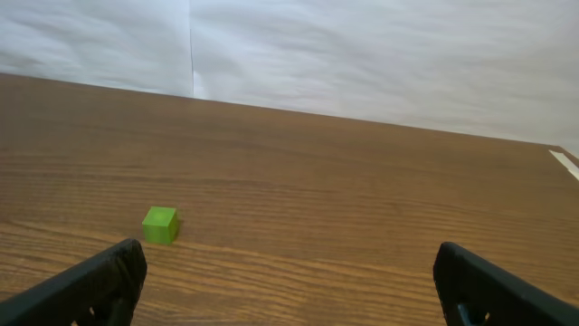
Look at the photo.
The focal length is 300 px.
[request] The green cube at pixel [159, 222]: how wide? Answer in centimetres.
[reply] 3.5 cm
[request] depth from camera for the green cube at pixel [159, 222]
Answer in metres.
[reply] 0.302 m
